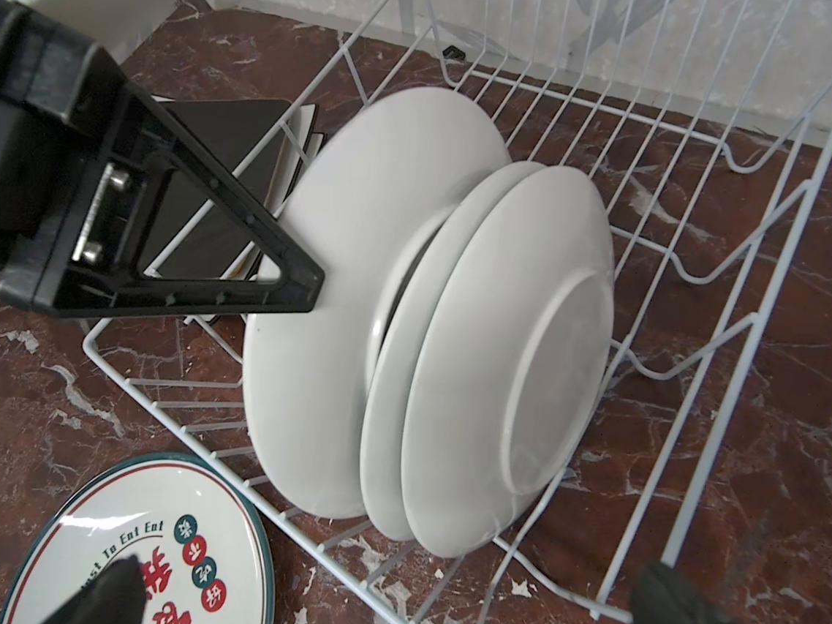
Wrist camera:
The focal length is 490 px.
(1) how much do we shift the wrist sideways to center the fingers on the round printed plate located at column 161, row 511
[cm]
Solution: left by 15.9
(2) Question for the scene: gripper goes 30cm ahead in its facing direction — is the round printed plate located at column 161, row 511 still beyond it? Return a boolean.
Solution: False
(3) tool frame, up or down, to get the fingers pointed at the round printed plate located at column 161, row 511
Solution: down
